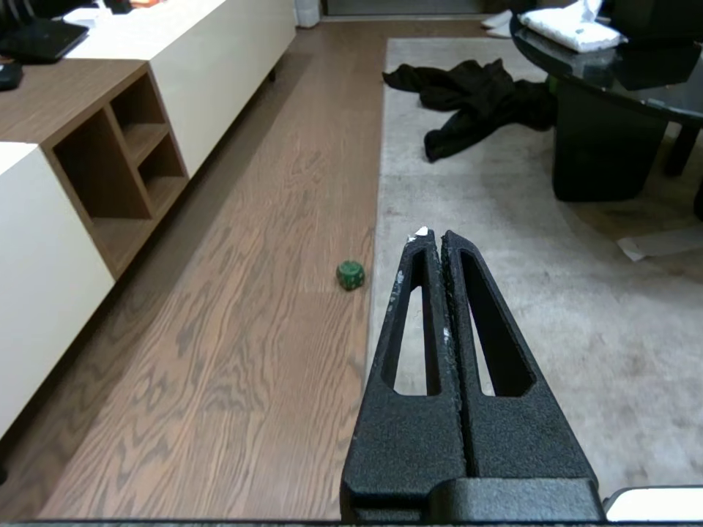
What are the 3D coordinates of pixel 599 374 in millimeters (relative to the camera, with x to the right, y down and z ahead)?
(448, 202, 827)

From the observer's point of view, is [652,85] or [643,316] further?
[643,316]

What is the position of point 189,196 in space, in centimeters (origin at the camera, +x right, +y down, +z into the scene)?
(-44.9, -18.4, 136.4)

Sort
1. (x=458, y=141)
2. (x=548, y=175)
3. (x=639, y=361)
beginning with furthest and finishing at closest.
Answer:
(x=458, y=141), (x=548, y=175), (x=639, y=361)

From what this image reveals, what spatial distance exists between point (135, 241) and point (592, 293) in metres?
0.959

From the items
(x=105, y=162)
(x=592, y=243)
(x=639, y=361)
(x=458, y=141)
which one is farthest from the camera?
(x=458, y=141)

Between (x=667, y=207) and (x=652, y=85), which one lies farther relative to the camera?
(x=667, y=207)

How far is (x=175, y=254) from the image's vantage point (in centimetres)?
118.1

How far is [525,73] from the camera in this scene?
6.251 feet

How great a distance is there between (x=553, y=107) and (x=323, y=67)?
38.52 inches

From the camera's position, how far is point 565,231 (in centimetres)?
113.5

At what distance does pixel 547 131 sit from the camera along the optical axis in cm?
150.9

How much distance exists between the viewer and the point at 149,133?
3.513ft

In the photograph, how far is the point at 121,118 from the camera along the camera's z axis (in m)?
1.101

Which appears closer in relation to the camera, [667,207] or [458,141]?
[667,207]

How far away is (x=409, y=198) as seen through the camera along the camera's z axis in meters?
1.287

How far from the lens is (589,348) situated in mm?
870

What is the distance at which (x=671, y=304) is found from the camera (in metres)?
0.935

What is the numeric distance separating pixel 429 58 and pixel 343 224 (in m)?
1.207

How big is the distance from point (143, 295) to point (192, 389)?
0.981ft

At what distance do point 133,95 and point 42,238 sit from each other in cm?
42.2

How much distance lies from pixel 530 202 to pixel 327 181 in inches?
22.28

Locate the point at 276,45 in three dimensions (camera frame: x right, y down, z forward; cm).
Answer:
(-28.0, -80.7, 180.8)
